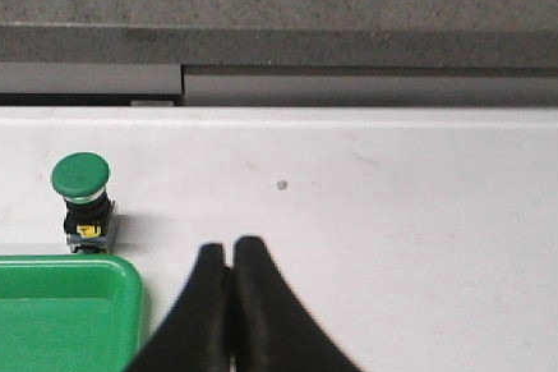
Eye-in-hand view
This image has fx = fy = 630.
Input: Exceeds 5 cm in width: the green button at <81, 174>? (yes/no)
Output: no
